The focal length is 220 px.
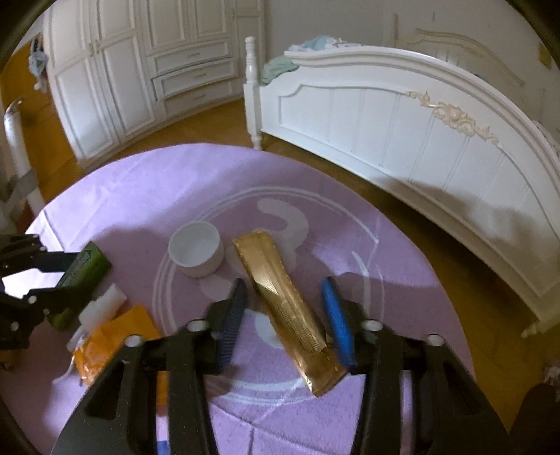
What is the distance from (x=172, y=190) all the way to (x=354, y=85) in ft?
2.362

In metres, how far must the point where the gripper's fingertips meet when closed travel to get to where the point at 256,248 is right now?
0.032

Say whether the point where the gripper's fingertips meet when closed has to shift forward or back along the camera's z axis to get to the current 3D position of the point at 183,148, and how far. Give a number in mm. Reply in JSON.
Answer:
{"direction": "forward", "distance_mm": 86}

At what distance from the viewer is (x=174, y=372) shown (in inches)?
2.10

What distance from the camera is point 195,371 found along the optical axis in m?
0.056

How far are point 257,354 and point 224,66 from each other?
234.8cm

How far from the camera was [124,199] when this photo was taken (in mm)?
172

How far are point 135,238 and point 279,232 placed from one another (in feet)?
0.377

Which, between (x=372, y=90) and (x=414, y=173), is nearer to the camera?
(x=372, y=90)

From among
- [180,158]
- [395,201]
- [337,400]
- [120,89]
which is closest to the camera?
[337,400]

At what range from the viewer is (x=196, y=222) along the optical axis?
0.459ft

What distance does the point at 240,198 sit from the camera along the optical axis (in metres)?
0.162

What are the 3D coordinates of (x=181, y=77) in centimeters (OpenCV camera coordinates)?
(-89.2, -140.3, 141.9)

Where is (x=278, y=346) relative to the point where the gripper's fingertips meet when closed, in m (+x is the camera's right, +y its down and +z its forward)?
(-0.002, 0.019, -0.031)

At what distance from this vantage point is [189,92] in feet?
5.197

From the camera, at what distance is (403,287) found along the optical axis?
0.111m

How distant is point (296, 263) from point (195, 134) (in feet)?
5.529

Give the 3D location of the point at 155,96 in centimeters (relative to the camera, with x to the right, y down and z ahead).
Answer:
(-109.2, -119.9, 138.8)

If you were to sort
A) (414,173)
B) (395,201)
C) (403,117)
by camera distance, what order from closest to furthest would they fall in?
(403,117), (414,173), (395,201)

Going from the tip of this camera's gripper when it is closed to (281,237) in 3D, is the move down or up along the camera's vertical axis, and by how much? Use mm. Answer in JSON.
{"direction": "up", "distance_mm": 34}

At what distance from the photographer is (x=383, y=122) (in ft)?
2.006

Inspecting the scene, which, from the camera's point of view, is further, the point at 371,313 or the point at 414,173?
the point at 414,173

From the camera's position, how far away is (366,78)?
21.20 inches

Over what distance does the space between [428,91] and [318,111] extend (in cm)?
46.3

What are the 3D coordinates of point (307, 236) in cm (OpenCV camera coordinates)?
(1.7, 0.2, 13.7)

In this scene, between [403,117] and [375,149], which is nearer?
[403,117]
